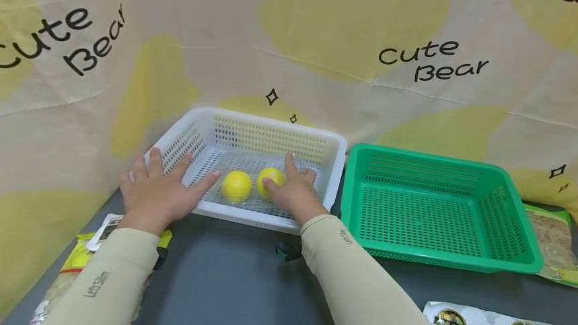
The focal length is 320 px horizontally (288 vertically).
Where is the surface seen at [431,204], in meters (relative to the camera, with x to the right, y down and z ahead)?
(0.324, 0.107, 0.686)

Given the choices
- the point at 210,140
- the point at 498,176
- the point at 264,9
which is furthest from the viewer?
the point at 210,140

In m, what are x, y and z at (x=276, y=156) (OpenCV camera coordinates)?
(-0.028, -0.016, 0.786)

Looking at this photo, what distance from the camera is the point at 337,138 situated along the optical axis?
690 mm

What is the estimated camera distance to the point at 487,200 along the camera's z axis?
64.8cm

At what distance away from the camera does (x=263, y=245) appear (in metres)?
0.635

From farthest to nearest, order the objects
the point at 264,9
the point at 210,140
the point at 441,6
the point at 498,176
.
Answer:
the point at 210,140 → the point at 498,176 → the point at 264,9 → the point at 441,6

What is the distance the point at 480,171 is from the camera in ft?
2.140

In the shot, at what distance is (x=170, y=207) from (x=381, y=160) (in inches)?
16.41

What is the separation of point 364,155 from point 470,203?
0.284 metres

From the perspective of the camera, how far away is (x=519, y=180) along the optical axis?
0.657 m

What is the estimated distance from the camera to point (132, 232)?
45.5 cm

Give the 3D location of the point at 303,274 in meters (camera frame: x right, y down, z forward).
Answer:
(0.026, 0.220, 0.571)

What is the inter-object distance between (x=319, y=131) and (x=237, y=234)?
29.0 cm

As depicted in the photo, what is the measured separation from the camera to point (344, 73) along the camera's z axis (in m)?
0.573

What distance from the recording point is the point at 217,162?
76.1 centimetres

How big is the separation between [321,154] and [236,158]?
0.200 metres

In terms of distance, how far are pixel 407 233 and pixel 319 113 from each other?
33.5 cm

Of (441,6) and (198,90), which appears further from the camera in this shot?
(198,90)

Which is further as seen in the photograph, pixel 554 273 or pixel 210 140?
pixel 210 140

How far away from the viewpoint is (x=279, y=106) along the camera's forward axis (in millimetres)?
695

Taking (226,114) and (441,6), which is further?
(226,114)

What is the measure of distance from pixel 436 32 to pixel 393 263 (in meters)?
0.453
